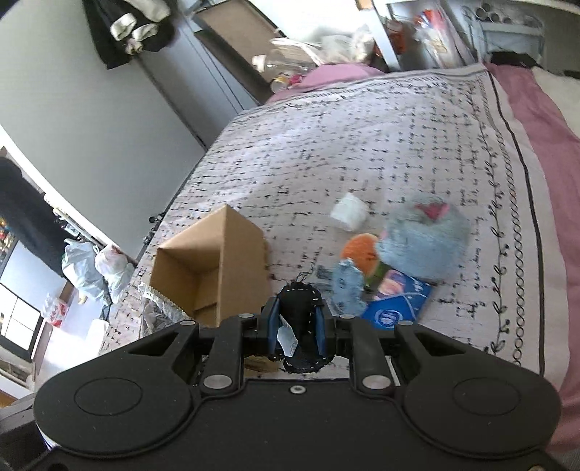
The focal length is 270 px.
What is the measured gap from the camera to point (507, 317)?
19.6 cm

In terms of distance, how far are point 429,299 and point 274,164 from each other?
1.295ft

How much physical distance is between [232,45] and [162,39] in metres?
0.624

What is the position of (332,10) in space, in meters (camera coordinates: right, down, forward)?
(0.135, -0.898, 0.775)

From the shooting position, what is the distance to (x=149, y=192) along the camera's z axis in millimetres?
1407

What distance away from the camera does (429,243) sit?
0.223 meters

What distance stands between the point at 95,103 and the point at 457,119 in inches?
62.88

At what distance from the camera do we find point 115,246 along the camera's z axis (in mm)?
1251

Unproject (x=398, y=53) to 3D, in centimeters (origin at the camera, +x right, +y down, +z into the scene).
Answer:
(31.0, -57.4, 64.7)

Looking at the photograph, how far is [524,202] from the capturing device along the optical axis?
24.6 centimetres

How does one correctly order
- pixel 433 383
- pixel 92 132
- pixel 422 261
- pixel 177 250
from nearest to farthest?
pixel 433 383, pixel 422 261, pixel 177 250, pixel 92 132

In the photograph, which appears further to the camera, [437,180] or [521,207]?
[437,180]

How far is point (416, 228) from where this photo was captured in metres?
0.231

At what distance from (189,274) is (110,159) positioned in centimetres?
123.0

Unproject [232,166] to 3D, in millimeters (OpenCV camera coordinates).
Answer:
(-151, -169, 598)

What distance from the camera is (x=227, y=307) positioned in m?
0.241

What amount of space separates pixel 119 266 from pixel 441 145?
60.04 inches

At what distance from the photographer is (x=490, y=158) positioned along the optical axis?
29.7 centimetres

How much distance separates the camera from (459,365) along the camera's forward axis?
0.184ft

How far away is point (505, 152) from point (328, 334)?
38.3 cm

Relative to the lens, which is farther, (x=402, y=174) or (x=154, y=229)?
(x=154, y=229)

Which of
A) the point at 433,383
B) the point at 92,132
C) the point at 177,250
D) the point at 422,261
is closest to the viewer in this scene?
the point at 433,383

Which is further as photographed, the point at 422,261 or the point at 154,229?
the point at 154,229
